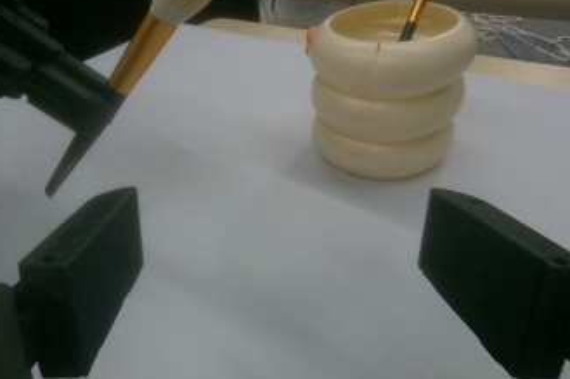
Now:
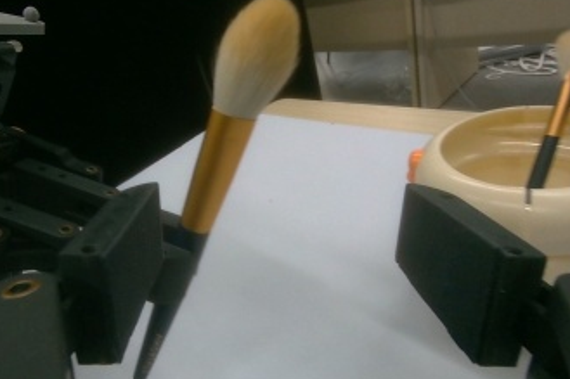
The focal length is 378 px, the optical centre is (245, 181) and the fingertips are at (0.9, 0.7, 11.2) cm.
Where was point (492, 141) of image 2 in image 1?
[374, 31]
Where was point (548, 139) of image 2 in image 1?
[408, 24]
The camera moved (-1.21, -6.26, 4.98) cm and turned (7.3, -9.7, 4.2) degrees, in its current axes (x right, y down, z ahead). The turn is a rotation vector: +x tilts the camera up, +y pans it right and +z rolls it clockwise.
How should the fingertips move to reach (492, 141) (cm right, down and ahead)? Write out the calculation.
In image 1: (374, 31)
Lens distortion: small
Corrected for the turn = (374, 31) rotated by (-7.3, 9.7, -4.2) degrees = (433, 64)
Disparity in y = 64 − 141 = -77 px
Pixels from centre = 64 − 181 = -117 px
Depth = (focal length × move down − pixels from centre × move ahead) / disparity = (378 × (-6.26) − (-117) × 4.98) / (-77) = (-2366.28 − (-582.66)) / (-77) = -1783.62 / (-77) = 23.2 cm
Right of the camera = (x − centre x) × depth / focal length = (492 − 245) × 23.2 / 378 = 15.2 cm
Down from the camera = (y − centre y) × depth / focal length = (141 − 181) × 23.2 / 378 = -2.5 cm
Offset = (right, down, depth) − fingertips = (15.2, -2.5, 23.2) − (0.9, 0.7, 11.2) = (14.3, -3.2, 12.0) cm
If I closed now, would that point be between the fingertips? no
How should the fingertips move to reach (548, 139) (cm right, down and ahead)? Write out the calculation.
In image 1: (408, 24)
Lens distortion: small
Corrected for the turn = (408, 24) rotated by (-7.3, 9.7, -4.2) degrees = (469, 53)
Disparity in y = 53 − 139 = -86 px
Pixels from centre = 53 − 181 = -128 px
Depth = (focal length × move down − pixels from centre × move ahead) / disparity = (378 × (-6.26) − (-128) × 4.98) / (-86) = (-2366.28 − (-637.44)) / (-86) = -1728.84 / (-86) = 20.1 cm
Right of the camera ≈ 16.3 cm
Down from the camera ≈ -2.3 cm
Offset = (right, down, depth) − fingertips = (16.3, -2.3, 20.1) − (0.9, 0.7, 11.2) = (15.4, -3.0, 8.9) cm
If I closed now, would that point be between the fingertips? no
